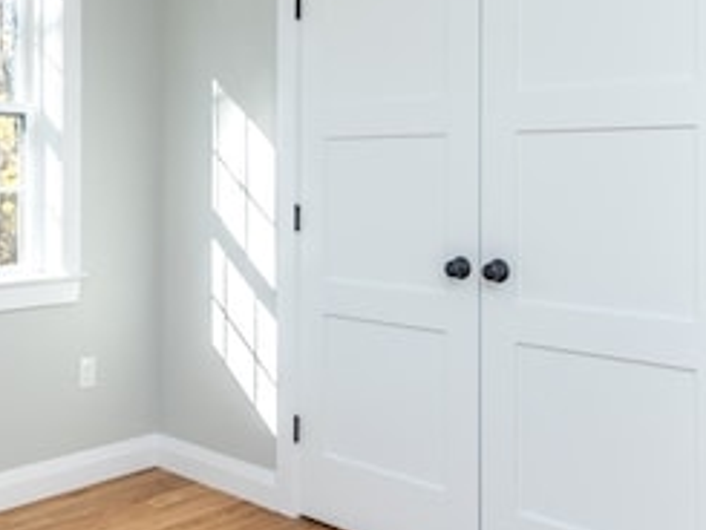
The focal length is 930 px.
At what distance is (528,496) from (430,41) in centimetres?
143

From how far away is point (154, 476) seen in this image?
3960 millimetres

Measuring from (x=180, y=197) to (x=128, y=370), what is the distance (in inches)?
29.8

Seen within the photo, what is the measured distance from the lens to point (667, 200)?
2.47m

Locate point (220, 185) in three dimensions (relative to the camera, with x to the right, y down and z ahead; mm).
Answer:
(-539, -331, 3733)

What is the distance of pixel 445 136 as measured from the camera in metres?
2.95

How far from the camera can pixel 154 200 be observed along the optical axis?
398 cm

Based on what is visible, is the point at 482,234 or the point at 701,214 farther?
the point at 482,234

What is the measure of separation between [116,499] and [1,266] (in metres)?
1.01

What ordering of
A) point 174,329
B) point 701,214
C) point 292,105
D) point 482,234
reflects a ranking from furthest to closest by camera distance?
point 174,329 > point 292,105 > point 482,234 > point 701,214

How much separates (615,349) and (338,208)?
3.67 ft

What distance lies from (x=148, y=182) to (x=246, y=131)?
0.61 metres

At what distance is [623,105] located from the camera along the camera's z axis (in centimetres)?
251

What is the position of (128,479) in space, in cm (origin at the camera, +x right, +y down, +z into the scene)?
(-92, 86, 392)

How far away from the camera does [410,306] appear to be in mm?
3114

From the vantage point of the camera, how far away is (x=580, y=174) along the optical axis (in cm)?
263

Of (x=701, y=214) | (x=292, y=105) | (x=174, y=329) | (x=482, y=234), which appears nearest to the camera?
(x=701, y=214)

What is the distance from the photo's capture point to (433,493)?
3115mm

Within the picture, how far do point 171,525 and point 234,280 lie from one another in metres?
0.92

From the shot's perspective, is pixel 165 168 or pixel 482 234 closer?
pixel 482 234

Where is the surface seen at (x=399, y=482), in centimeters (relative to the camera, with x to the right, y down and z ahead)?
(15, 71, 321)

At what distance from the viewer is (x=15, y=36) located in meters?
3.56
